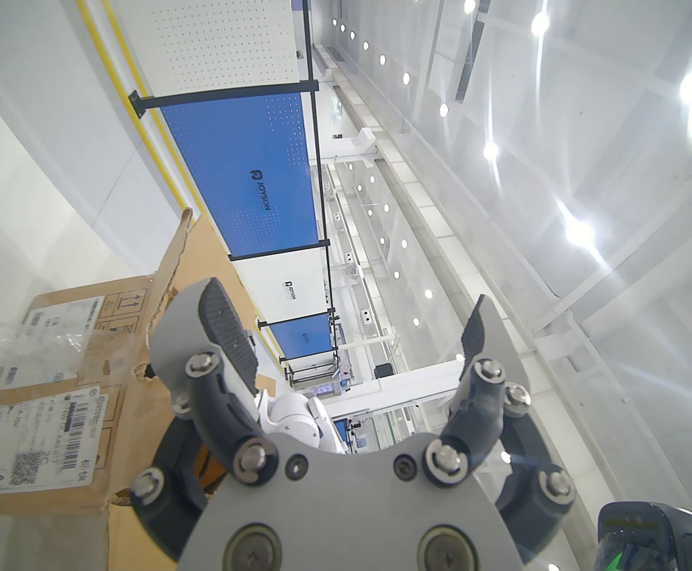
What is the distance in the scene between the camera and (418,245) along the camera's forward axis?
7226 millimetres

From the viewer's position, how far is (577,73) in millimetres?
3245

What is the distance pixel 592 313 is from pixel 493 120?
12.786 feet

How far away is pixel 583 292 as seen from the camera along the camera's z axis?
3.996 m

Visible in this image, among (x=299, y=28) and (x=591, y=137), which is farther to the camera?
(x=591, y=137)

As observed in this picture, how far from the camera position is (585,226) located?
3802 millimetres

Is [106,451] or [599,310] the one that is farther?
[599,310]

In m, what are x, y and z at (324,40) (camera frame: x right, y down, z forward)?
(-1.001, -8.668, 8.672)

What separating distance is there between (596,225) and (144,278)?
5.205 meters

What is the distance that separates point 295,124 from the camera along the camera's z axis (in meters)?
1.832

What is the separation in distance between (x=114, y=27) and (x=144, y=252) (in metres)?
1.277

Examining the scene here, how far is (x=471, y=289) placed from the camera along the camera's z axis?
18.689ft

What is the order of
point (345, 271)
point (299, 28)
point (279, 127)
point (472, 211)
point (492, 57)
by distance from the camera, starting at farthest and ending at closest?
point (345, 271) → point (472, 211) → point (492, 57) → point (279, 127) → point (299, 28)

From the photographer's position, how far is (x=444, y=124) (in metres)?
6.010

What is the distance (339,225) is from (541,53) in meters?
5.859

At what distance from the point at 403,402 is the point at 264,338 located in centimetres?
313.7

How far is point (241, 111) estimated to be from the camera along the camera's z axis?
1.707m

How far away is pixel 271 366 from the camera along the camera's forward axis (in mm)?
4020

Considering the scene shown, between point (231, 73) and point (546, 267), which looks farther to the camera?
point (546, 267)

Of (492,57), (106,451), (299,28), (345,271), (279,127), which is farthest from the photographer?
(345,271)

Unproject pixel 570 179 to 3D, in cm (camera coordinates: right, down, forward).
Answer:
(338.9, -165.5, 382.2)

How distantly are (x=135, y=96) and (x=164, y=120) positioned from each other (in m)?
0.198

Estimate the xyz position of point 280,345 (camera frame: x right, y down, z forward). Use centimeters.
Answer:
(-116.2, 96.8, 416.6)
